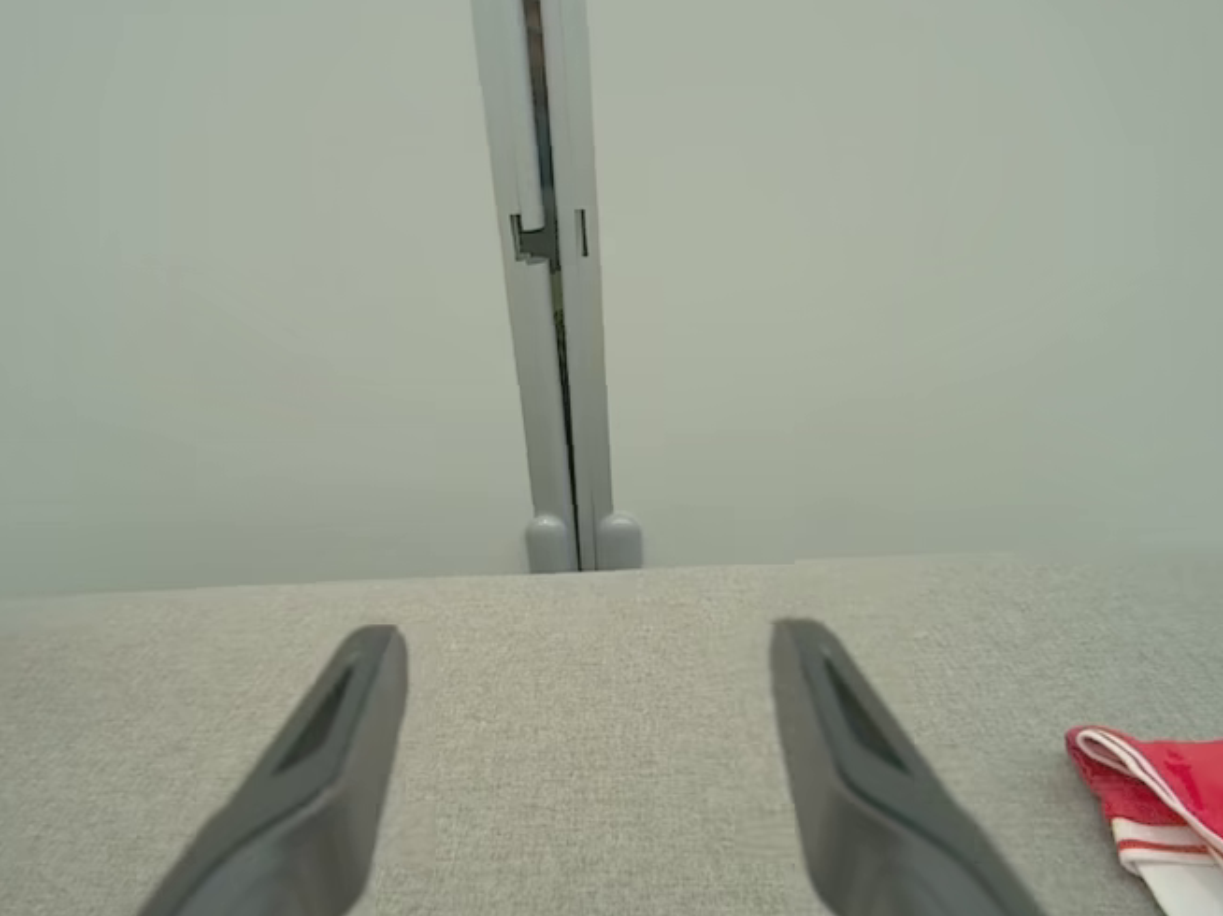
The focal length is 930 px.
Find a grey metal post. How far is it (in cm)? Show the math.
Position in the image: (545, 281)
Endpoints: (502, 242), (599, 232)
Size in the image = √((599 − 502)² + (242 − 232)²) = 98 px
Real size ≈ 7.7 cm
Distance = focal length × real size ÷ size in the image = 930 × 7.7 ÷ 98 = 73.1 cm
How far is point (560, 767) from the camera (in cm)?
35.0
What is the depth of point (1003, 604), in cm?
43.4
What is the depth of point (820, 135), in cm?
67.1
